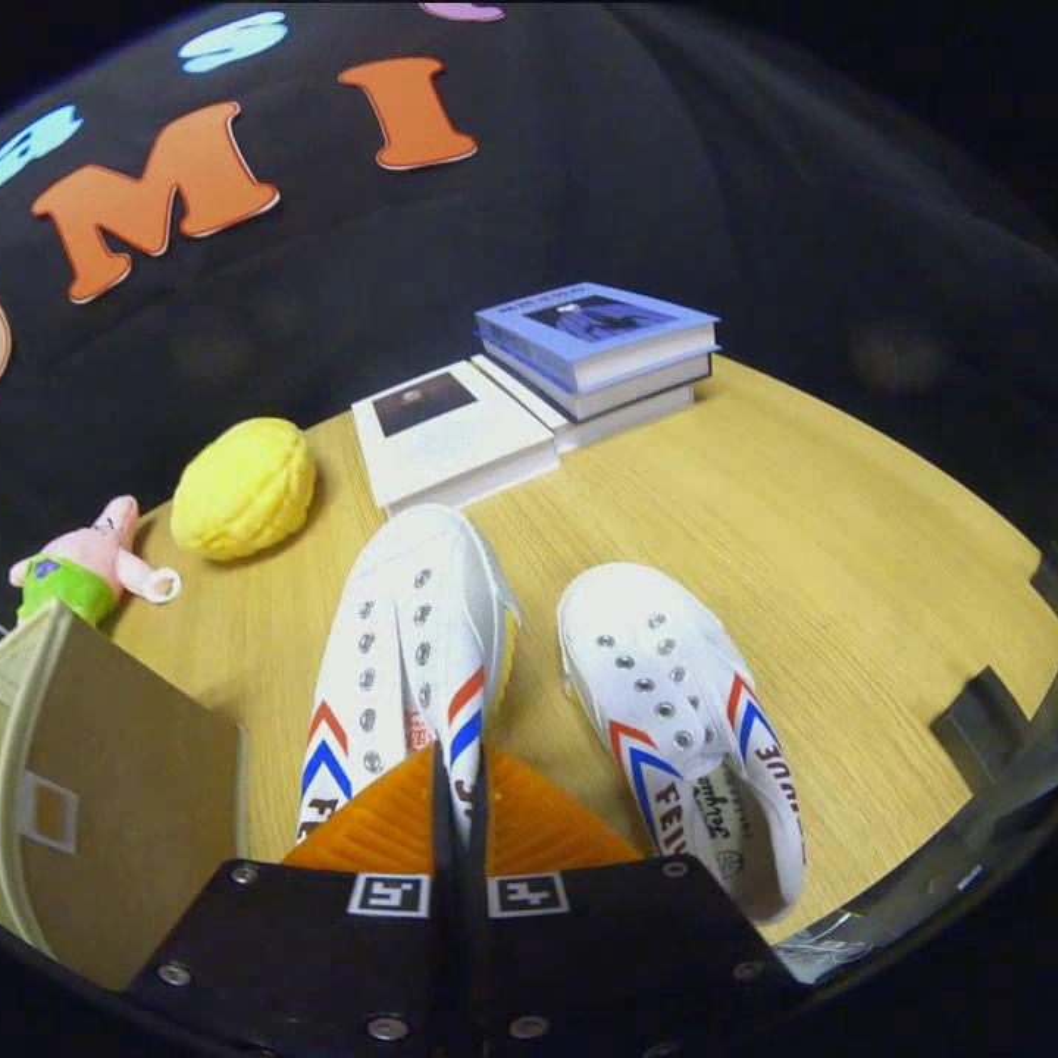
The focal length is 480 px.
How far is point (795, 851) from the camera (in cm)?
11.2
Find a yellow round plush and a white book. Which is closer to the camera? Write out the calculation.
Yellow round plush: at (243, 497), depth ≈ 39.3 cm
White book: at (451, 438), depth ≈ 43.5 cm
Depths: 39.3 < 43.5
Closer to the camera: yellow round plush
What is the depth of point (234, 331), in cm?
59.8
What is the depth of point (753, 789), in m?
0.151
